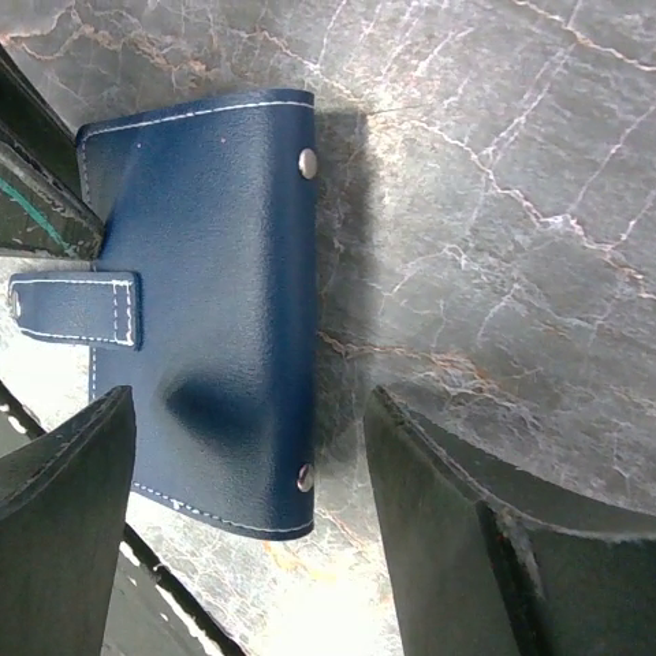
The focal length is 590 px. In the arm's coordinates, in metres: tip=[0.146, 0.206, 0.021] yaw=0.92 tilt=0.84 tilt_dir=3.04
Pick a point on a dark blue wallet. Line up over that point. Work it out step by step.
Dark blue wallet: at (189, 310)
Spot straight below the gripper: (250, 396)
Offset right in the picture ≈ -0.016 m
Offset up in the picture ≈ 0.021 m
Picture right, in the arm's axes = (cos(yaw), sin(yaw)) = (cos(0.92), sin(0.92)) = (0.606, 0.796)
Picture up, in the arm's axes = (-sin(yaw), cos(yaw)) = (-0.796, 0.606)
Move = offset right · picture right + offset up · picture up = -0.016 · (0.606, 0.796) + 0.021 · (-0.796, 0.606) = (-0.026, 0.000) m
New position = tip + move = (0.146, 0.206) + (-0.026, 0.000) = (0.120, 0.206) m
Length of the move = √((-0.026)² + 0.000²) = 0.026 m
Already lined up (within 0.02 m)? 0.026 ≥ 0.02, so no
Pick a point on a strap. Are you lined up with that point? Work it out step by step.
Strap: at (73, 306)
Spot straight below the gripper: (250, 396)
Offset right in the picture ≈ -0.062 m
Offset up in the picture ≈ 0.018 m
Picture right, in the arm's axes = (cos(yaw), sin(yaw)) = (cos(0.92), sin(0.92)) = (0.606, 0.796)
Picture up, in the arm's axes = (-sin(yaw), cos(yaw)) = (-0.796, 0.606)
Move = offset right · picture right + offset up · picture up = -0.062 · (0.606, 0.796) + 0.018 · (-0.796, 0.606) = (-0.052, -0.038) m
New position = tip + move = (0.146, 0.206) + (-0.052, -0.038) = (0.094, 0.168) m
Length of the move = √((-0.052)² + (-0.038)²) = 0.064 m
Lined up (within 0.02 m)? 0.064 ≥ 0.02, so no
